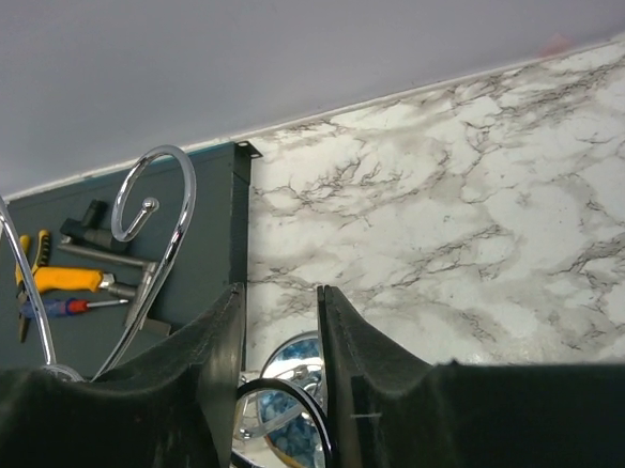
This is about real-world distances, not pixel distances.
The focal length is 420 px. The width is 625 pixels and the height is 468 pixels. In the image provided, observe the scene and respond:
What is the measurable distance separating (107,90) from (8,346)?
393 mm

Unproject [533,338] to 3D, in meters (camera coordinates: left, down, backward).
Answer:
(-0.207, 0.098, -0.393)

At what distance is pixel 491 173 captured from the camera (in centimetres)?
45.6

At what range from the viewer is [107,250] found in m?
0.542

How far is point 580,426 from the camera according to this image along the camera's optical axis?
0.031 m

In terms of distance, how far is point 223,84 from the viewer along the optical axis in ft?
1.712

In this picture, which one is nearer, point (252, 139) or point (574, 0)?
point (574, 0)

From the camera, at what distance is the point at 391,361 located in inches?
3.15

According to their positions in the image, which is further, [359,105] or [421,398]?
[359,105]

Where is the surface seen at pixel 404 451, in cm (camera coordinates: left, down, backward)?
(-0.9, 2.2, -4.3)

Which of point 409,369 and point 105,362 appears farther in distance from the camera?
point 105,362

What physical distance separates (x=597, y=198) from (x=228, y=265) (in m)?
0.392

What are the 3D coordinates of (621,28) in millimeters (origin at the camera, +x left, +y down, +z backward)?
(-330, -220, -453)

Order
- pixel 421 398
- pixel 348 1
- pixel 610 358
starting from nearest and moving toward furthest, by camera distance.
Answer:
pixel 421 398
pixel 610 358
pixel 348 1

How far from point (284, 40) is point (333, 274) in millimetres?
265

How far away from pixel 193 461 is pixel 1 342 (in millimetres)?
688

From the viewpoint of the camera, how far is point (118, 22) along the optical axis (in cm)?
43.0

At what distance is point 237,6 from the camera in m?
0.417

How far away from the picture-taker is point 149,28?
1.438 feet

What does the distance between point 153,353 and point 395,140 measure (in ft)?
1.525

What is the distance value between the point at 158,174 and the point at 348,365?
0.556m

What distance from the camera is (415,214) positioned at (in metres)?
0.473

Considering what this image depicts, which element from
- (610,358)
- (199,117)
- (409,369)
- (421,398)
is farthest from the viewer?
(199,117)
